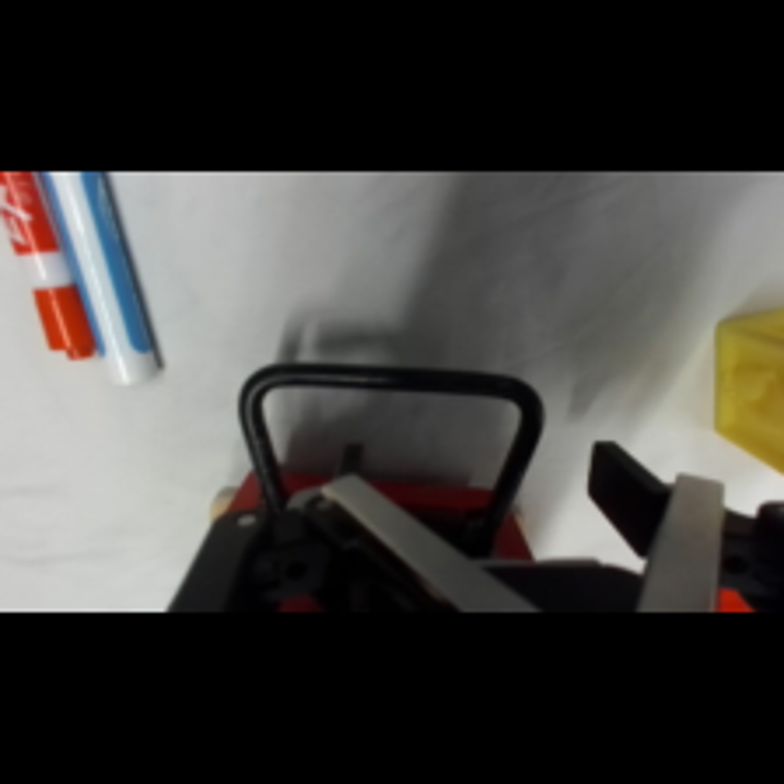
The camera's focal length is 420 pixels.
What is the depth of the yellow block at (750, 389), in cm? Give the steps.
Physical span: about 5.8 cm
Edges: (750, 316), (750, 453)
Span in the image = 453 - 316 = 137 px
Distance from the camera = focal length * physical span / span in the image = 420 * 5.8 / 137 = 17.8 cm
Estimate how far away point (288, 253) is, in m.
0.170
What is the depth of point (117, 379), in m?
0.170
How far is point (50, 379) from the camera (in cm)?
18.6
